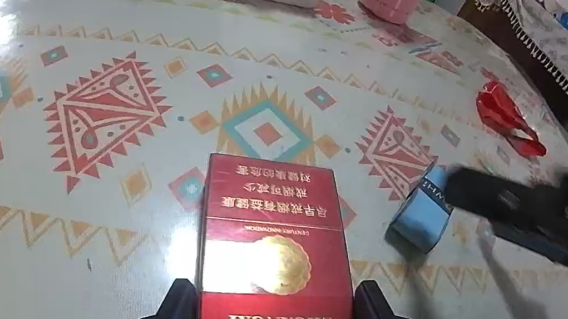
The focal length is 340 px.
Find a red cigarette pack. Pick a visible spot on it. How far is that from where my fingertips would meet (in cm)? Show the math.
Where the fingertips would meet: pixel (276, 288), depth ≈ 13.1 cm
Red cigarette pack: pixel (273, 266), depth ≈ 11.5 cm
Ahead = object depth − fingertip depth = 11.5 − 13.1 = -1.6 cm
Right of the fingertips ≈ -0.1 cm
Down from the fingertips ≈ -1.2 cm
Total distance = √(ahead² + right² + down²) = √((-1.6)² + (-0.1)² + (-1.2)²) = 2.0 cm
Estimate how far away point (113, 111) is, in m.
0.166
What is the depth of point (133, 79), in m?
0.184
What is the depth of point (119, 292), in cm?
11.9
